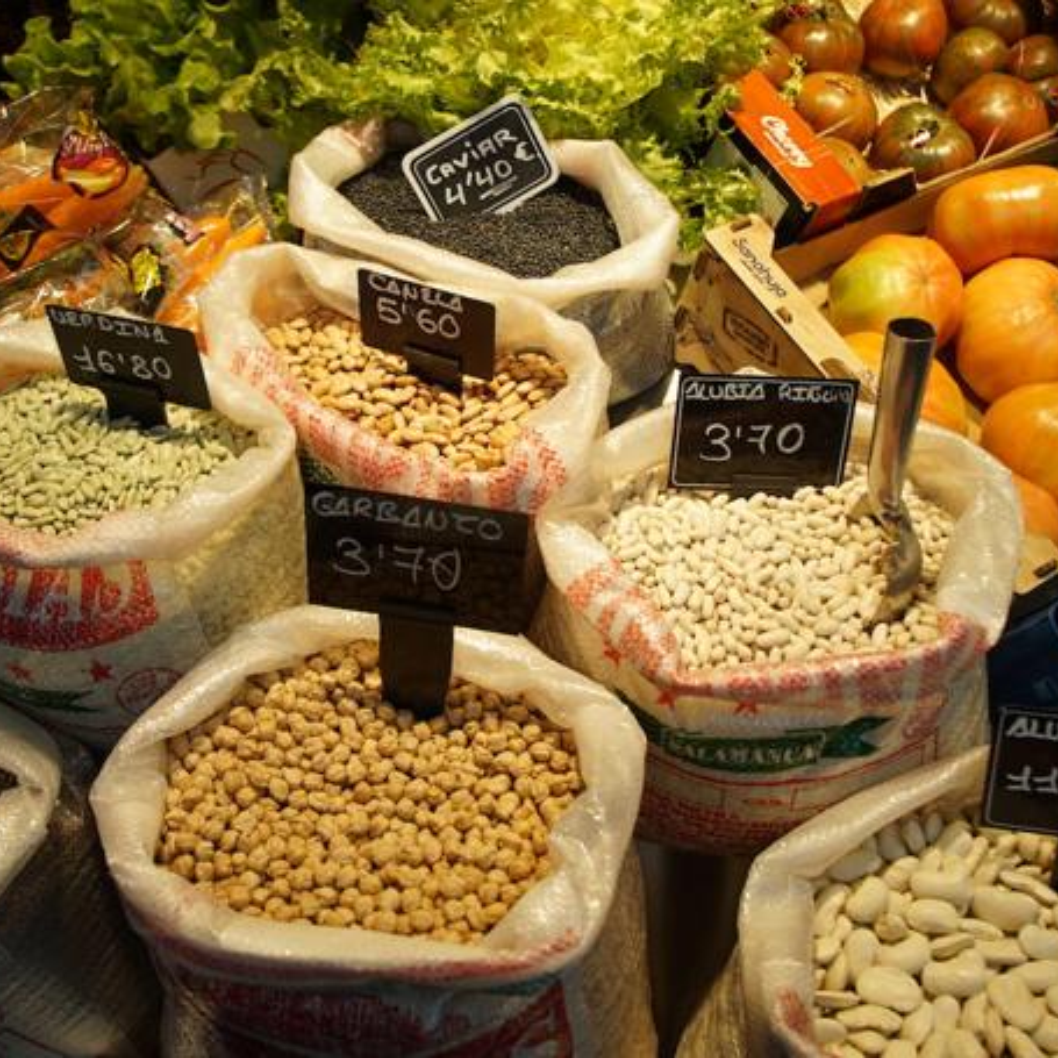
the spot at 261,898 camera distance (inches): 40.8
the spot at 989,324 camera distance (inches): 56.9
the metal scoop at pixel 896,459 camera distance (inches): 42.6
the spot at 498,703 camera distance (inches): 44.5
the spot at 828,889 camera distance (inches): 42.8
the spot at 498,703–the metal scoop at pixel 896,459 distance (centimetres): 30.1
